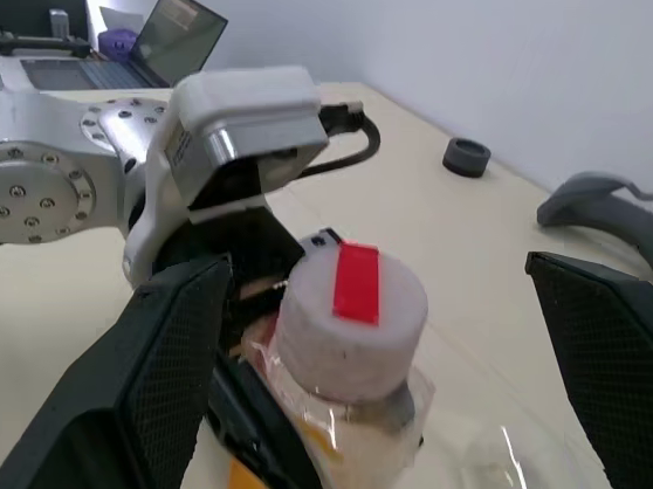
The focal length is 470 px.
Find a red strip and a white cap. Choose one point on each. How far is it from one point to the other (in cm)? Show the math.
Red strip: pixel (356, 286), depth: about 11.3 cm
White cap: pixel (343, 359), depth: about 10.4 cm
Gap across the image: about 1.6 cm
Depth gap = 11.3 - 10.4 = 0.9 cm
Distance = sqrt(gap across the image^2 + depth gap^2) = sqrt(1.6^2 + 0.9^2) = 1.8 cm
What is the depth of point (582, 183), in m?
0.483
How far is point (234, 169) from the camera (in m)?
0.123
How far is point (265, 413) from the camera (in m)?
0.116
